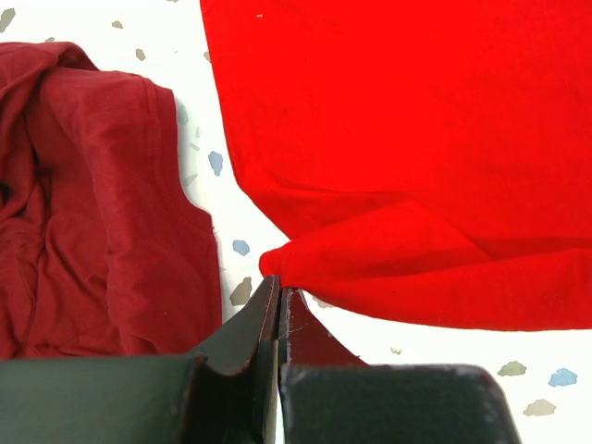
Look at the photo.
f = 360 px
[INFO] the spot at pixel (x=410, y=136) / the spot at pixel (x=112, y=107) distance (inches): 8.3
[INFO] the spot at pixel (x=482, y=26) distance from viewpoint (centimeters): 26.3
